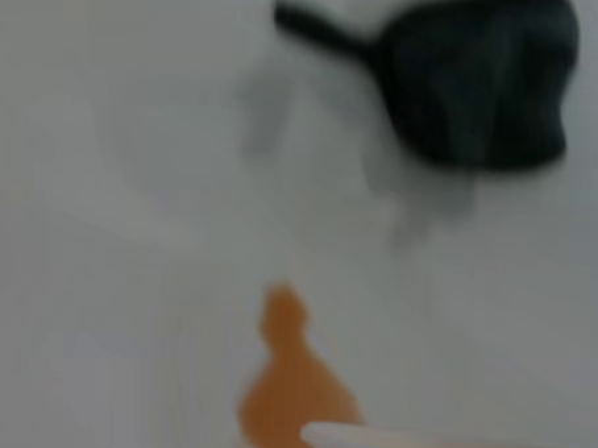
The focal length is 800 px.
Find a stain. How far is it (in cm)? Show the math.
Location: (298, 392)
Endpoints: (244, 431), (339, 380)
Size in pixels = sqrt((339 - 244)**2 + (431 - 380)**2) = 108 px
Actual size ~ 3.9 cm
Distance = focal length * actual size / size in pixels = 800 * 3.9 / 108 = 28.9 cm
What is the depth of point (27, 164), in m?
0.325
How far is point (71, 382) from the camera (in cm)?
28.1
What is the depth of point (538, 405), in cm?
28.7
